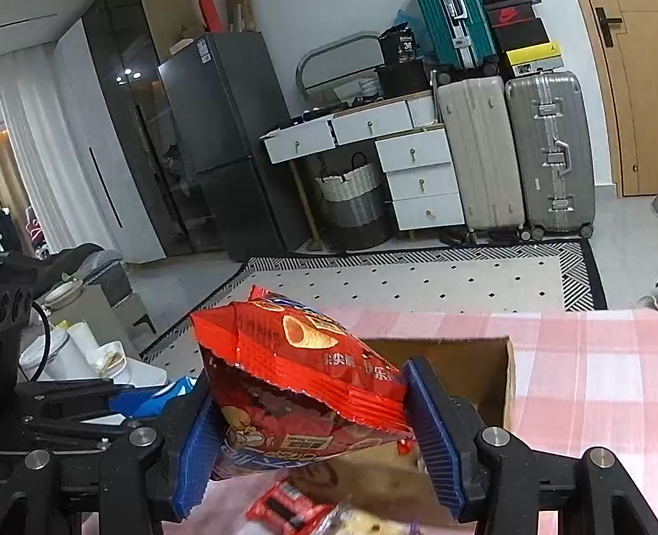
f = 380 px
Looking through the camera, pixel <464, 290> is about 169 centimeters away.
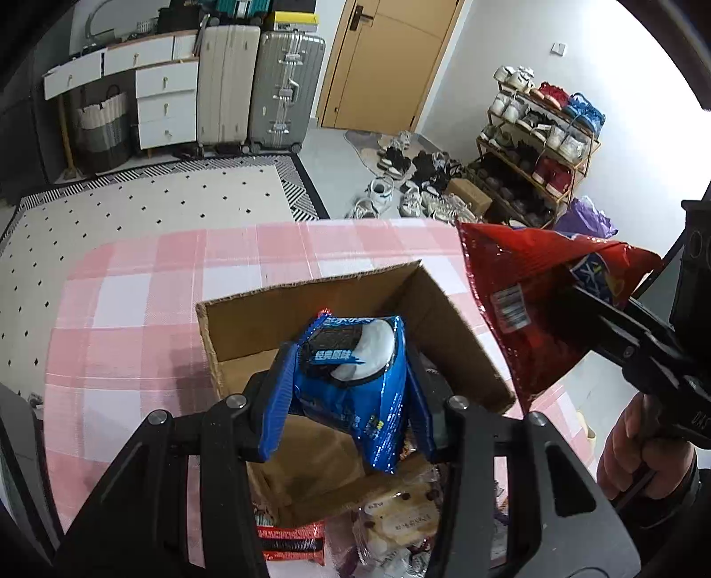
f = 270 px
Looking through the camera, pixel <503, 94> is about 165 centimeters away.
